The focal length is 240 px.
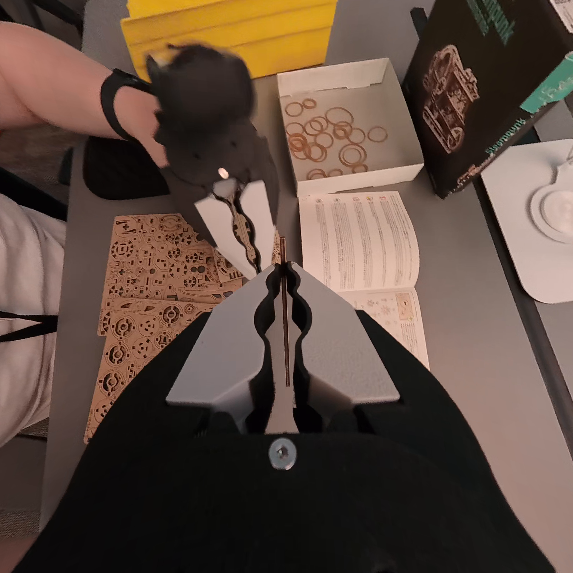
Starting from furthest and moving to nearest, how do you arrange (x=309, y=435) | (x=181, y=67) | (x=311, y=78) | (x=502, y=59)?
(x=311, y=78)
(x=502, y=59)
(x=181, y=67)
(x=309, y=435)

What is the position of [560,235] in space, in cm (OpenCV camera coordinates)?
(35.4, -6.5, 31.1)

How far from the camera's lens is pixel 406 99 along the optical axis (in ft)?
1.191

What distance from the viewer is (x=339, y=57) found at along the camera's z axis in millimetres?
398

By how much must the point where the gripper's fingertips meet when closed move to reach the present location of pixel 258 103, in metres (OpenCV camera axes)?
(-0.043, -0.278, 0.229)

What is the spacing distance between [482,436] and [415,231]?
25.2 cm

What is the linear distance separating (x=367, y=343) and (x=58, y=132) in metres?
1.988

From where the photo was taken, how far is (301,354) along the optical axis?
0.077 meters

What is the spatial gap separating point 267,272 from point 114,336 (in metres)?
0.274

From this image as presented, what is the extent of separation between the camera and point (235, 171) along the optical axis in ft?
0.642

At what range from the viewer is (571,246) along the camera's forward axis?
1.022 feet

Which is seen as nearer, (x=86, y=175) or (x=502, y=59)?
(x=502, y=59)

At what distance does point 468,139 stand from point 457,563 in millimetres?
354

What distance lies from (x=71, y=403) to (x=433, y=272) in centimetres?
47.2

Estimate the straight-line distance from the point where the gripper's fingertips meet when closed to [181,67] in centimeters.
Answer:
10.2

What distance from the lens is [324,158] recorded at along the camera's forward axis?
1.161ft

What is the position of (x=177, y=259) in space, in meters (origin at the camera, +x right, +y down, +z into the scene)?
(-0.146, -0.036, 0.321)

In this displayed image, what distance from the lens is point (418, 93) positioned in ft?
1.092

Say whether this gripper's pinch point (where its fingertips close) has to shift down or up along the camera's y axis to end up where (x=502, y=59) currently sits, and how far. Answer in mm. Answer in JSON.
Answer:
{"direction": "up", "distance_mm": 190}

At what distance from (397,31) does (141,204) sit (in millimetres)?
510

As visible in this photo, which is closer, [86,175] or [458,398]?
[458,398]

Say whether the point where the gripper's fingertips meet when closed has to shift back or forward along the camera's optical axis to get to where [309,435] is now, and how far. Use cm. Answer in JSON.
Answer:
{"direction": "back", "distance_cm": 10.0}

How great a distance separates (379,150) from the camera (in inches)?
13.96

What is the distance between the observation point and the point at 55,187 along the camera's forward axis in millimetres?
1228

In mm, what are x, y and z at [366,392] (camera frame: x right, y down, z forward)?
(22, 29, 66)

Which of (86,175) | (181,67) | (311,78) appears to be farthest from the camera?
(311,78)
